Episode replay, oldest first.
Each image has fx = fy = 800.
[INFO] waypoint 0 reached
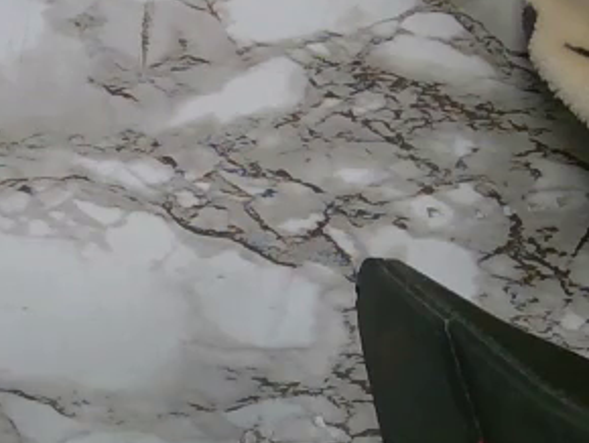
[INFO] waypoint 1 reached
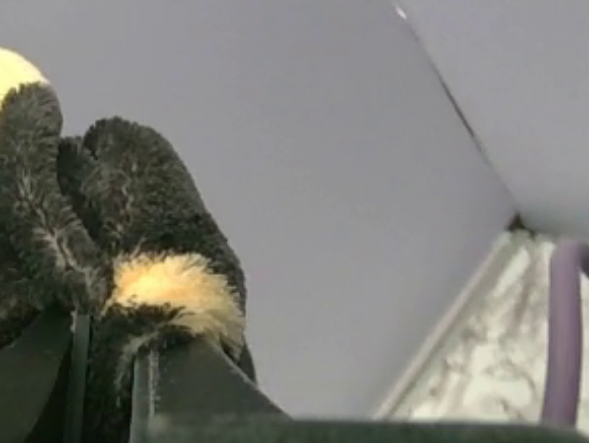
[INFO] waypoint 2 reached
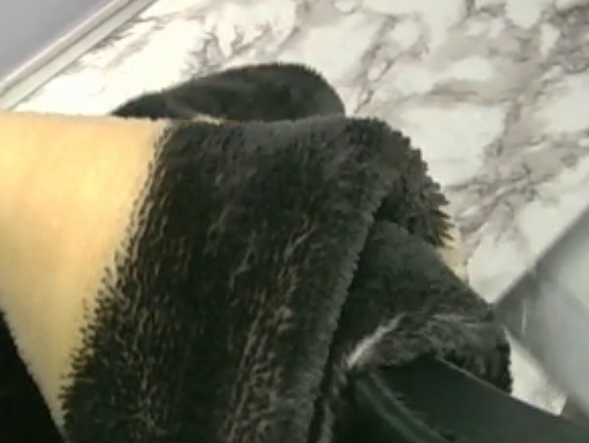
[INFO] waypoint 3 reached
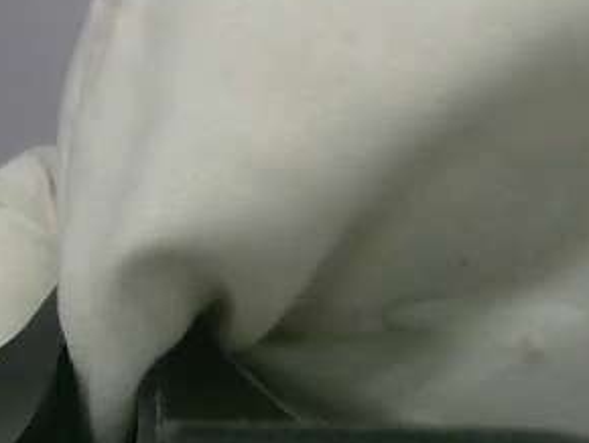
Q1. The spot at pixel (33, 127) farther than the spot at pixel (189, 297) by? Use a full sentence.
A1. How much farther the spot at pixel (33, 127) is than the spot at pixel (189, 297) from the camera: 54.3cm.

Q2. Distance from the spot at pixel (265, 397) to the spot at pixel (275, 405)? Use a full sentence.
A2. Measured point to point, the spot at pixel (275, 405) and the spot at pixel (265, 397) are 0.3cm apart.

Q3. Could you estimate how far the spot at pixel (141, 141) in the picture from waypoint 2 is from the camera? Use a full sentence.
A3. The spot at pixel (141, 141) in the picture from waypoint 2 is at a depth of 10.7cm.

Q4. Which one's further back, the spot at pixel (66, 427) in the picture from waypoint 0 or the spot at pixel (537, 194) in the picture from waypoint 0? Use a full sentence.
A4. Of the two, the spot at pixel (66, 427) in the picture from waypoint 0 and the spot at pixel (537, 194) in the picture from waypoint 0, the farther is the spot at pixel (537, 194) in the picture from waypoint 0.

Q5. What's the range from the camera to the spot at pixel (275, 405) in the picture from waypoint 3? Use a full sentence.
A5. The estimated depth of the spot at pixel (275, 405) in the picture from waypoint 3 from the camera is 8.2cm.

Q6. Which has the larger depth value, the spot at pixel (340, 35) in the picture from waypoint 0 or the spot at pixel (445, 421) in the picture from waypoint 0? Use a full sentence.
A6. Between the spot at pixel (340, 35) in the picture from waypoint 0 and the spot at pixel (445, 421) in the picture from waypoint 0, the more distant from the lens is the spot at pixel (340, 35) in the picture from waypoint 0.

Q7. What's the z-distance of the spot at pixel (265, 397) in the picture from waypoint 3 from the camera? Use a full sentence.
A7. Seen from the camera, the spot at pixel (265, 397) in the picture from waypoint 3 lies at a depth of 8.5cm.

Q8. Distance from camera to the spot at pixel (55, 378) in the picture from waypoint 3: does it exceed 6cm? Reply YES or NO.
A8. YES

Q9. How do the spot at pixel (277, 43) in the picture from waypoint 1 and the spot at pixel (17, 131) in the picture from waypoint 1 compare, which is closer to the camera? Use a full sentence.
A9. Out of the spot at pixel (277, 43) in the picture from waypoint 1 and the spot at pixel (17, 131) in the picture from waypoint 1, closest to the camera is the spot at pixel (17, 131) in the picture from waypoint 1.

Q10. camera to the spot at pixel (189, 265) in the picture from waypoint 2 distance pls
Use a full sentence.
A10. In camera coordinates, the spot at pixel (189, 265) in the picture from waypoint 2 has a depth of 10.0cm.

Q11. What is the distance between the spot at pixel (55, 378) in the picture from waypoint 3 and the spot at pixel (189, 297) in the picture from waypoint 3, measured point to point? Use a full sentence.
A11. The spot at pixel (55, 378) in the picture from waypoint 3 and the spot at pixel (189, 297) in the picture from waypoint 3 are 1.9cm apart.

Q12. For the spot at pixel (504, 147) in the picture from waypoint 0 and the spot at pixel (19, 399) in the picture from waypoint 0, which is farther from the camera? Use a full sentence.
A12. Comparing the spot at pixel (19, 399) in the picture from waypoint 0 and the spot at pixel (504, 147) in the picture from waypoint 0, the more distant object is the spot at pixel (504, 147) in the picture from waypoint 0.

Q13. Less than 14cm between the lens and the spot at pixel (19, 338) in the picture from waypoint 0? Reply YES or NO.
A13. NO

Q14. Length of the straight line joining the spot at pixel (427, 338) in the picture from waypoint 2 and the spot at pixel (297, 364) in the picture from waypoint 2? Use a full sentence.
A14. The direct distance between the spot at pixel (427, 338) in the picture from waypoint 2 and the spot at pixel (297, 364) in the picture from waypoint 2 works out to 1.7cm.

